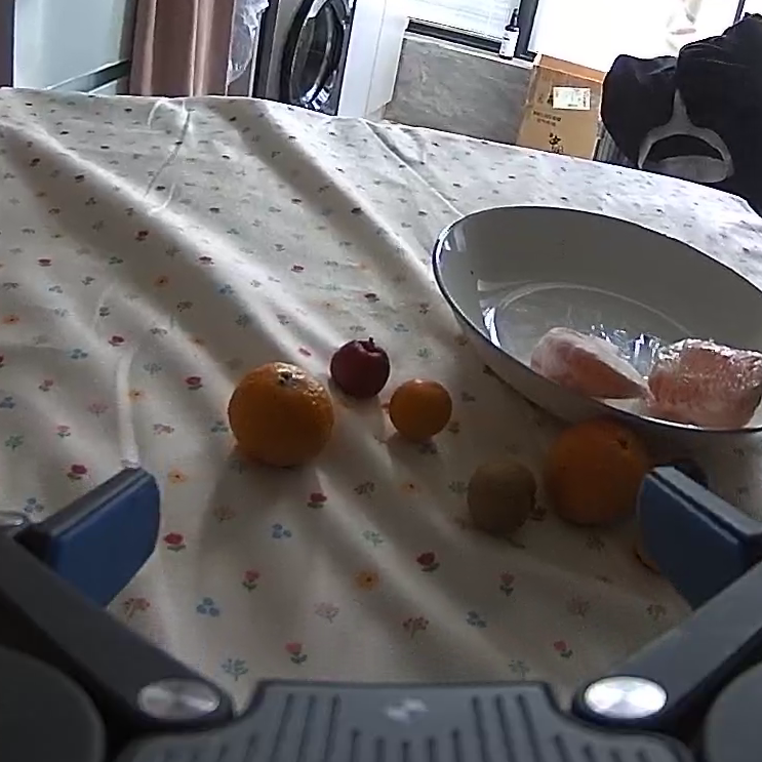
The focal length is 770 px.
The span of the small round orange tangerine at (x=278, y=413) from edge to edge is 1.5 in.
Measured from the camera, the small round orange tangerine at (x=278, y=413) is 10.6 in away.
In this photo, of the white plate and the red fruit at (x=358, y=367), the more distant one is the white plate.
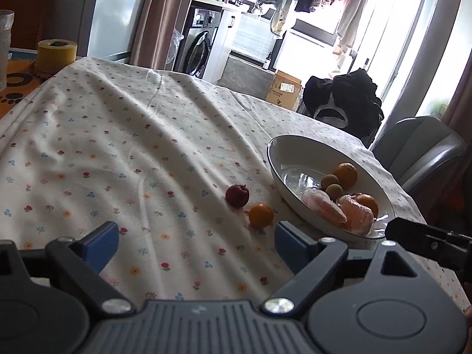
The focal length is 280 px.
The span of the small dark red round fruit at (x=237, y=193) from edge to edge is 1.0 in.
Measured from the camera, the small orange citrus fruit at (x=260, y=213) is 10.6 in away.
In this photo, of the small dark red round fruit at (x=237, y=193) and the white bowl, the more distant one is the white bowl.
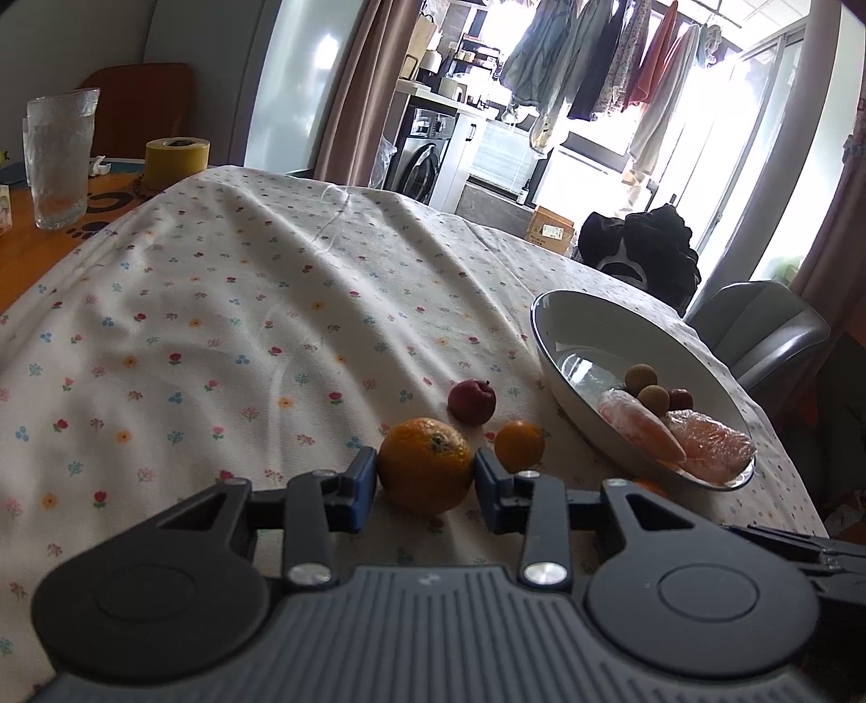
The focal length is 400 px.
Measured from the camera, the yellow tape roll is 13.1 in away.
In this photo, of the small dark red round fruit at (x=470, y=399) and the white bowl, the more distant one is the white bowl.
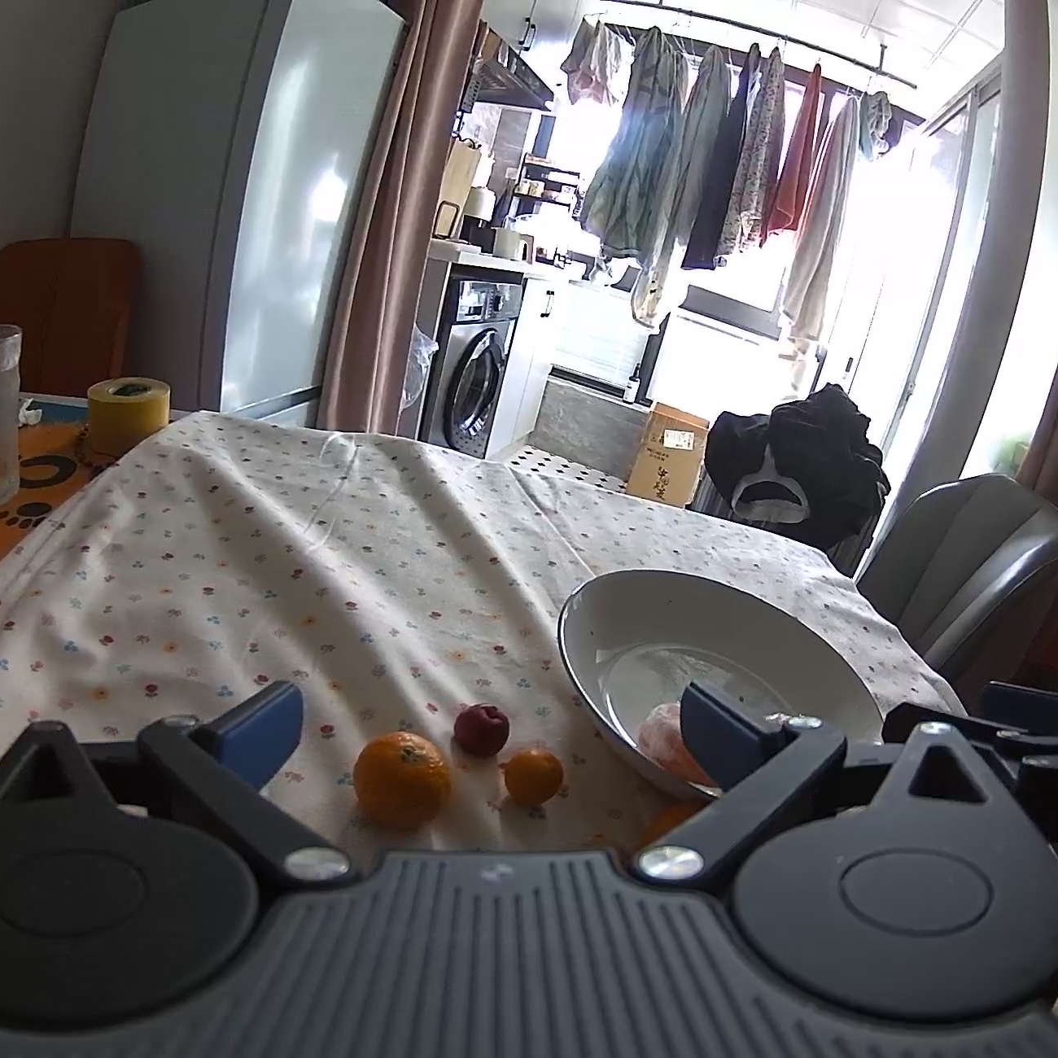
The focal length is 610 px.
Measured from the camera, the white plate is 14.5 in away.
In this photo, of the small round orange tangerine at (x=400, y=773) and the red fruit at (x=482, y=729), the more distant one is the red fruit.
